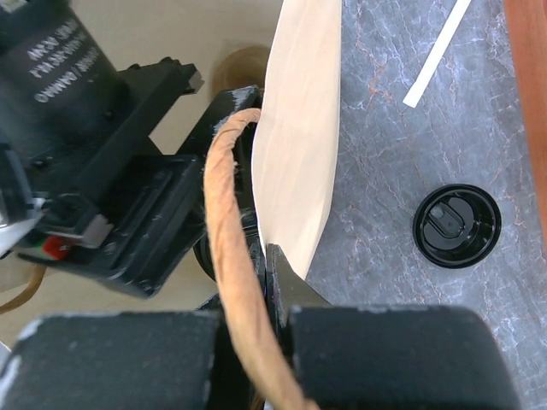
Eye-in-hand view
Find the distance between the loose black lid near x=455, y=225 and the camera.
about 360 mm
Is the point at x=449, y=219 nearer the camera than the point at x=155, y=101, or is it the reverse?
the point at x=155, y=101
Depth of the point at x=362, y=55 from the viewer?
about 355 mm
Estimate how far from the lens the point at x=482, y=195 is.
about 339 mm
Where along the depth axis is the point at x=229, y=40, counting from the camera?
about 362 mm
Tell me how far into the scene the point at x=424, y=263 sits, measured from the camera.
about 371 mm
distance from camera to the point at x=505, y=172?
about 356 mm
